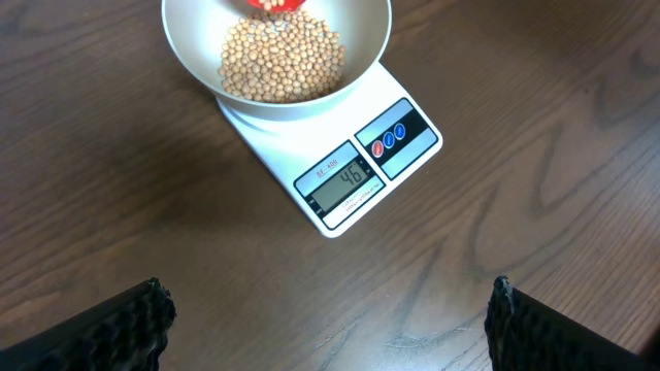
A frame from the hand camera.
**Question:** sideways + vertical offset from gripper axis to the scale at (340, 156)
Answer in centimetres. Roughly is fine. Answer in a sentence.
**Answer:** The alignment correction needed for the scale at (340, 156) in gripper coordinates is 1 centimetre to the right and 4 centimetres down.

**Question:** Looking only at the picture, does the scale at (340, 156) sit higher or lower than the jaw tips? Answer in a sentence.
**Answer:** In the picture, the scale at (340, 156) appears higher than the jaw tips.

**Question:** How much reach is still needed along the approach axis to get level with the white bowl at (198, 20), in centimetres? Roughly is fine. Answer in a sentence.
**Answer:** The approach-axis offset between the TCP and the white bowl at (198, 20) is 23 centimetres.

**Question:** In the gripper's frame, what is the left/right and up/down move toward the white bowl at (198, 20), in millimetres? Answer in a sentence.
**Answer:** In gripper coordinates, pointing the fingers straight at the white bowl at (198, 20) calls for a shift of 108 millimetres to the left and 75 millimetres up.

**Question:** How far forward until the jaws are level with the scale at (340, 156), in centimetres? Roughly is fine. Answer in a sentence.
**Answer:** Measured along the approach axis, the fingertips are short of the scale at (340, 156) by 21 centimetres.

